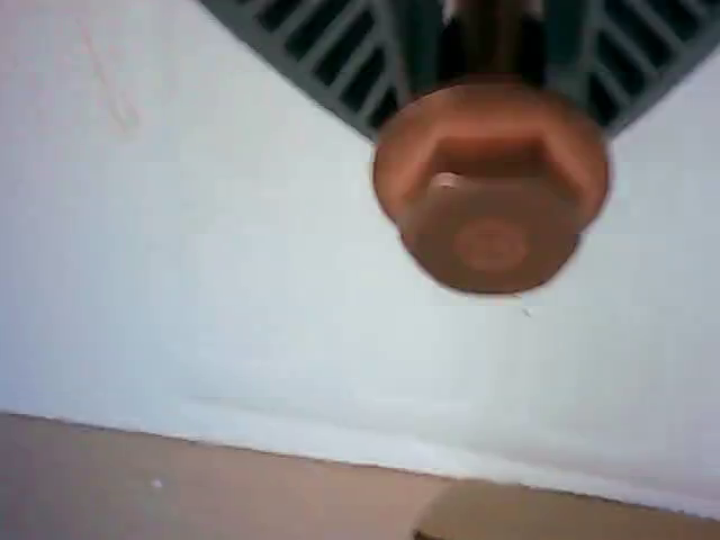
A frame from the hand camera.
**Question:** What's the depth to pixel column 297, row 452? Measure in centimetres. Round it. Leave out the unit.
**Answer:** 33

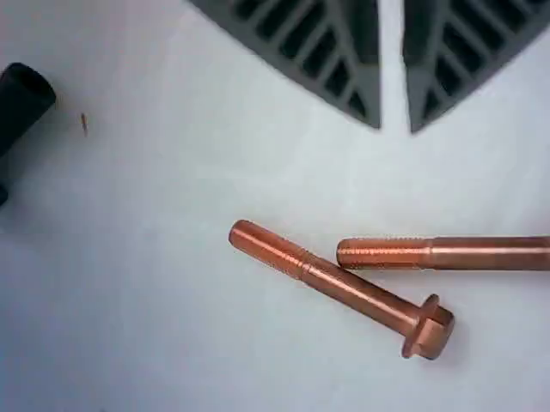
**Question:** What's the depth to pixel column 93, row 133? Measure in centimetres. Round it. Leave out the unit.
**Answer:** 23

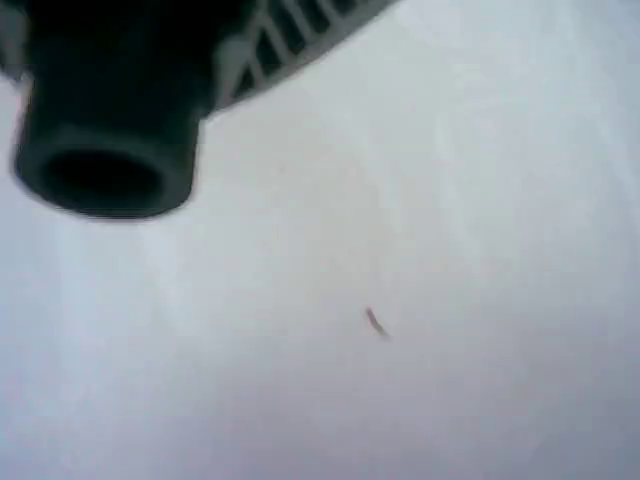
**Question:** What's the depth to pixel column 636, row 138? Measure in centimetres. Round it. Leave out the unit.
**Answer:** 18

